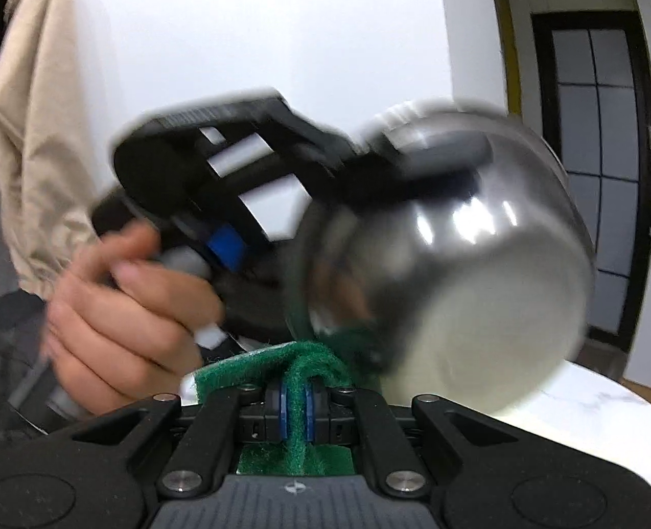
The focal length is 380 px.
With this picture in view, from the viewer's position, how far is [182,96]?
0.75 meters

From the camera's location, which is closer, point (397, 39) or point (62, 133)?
point (62, 133)

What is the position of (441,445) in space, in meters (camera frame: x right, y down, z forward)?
(0.024, 0.036, 0.067)

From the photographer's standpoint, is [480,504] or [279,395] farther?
[279,395]

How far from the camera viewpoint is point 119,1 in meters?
0.59

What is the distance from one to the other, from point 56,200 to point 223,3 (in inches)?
23.02

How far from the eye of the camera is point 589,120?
1.72m

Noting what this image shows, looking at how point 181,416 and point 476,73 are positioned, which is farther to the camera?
point 476,73

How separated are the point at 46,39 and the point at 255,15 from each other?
484mm

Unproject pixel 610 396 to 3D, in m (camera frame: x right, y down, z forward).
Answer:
(0.304, 0.132, 0.296)

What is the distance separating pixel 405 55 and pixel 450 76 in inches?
4.21

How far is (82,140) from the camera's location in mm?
492

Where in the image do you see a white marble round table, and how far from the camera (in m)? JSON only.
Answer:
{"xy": [607, 425], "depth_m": 0.258}

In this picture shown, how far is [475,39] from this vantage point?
0.63m

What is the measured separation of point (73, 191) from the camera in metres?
0.49

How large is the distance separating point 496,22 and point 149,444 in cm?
97.6

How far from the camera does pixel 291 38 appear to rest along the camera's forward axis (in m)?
0.81

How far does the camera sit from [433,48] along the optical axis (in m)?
0.59

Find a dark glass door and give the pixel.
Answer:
(597, 139)
